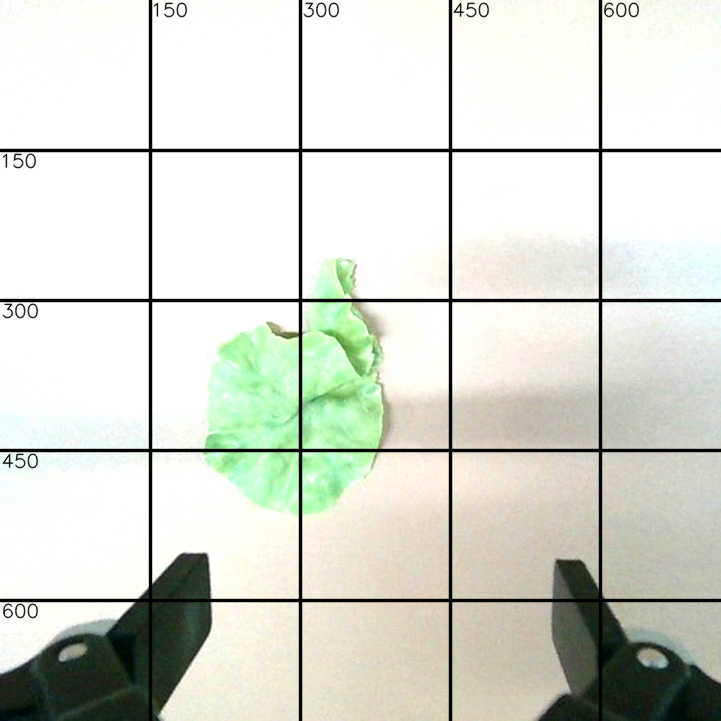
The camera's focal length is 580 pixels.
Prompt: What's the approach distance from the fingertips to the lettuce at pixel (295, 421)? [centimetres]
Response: Roughly 17.5cm.

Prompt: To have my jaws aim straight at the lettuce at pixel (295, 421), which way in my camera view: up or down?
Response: Go up to aim at the lettuce at pixel (295, 421).

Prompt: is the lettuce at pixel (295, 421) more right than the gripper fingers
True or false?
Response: False

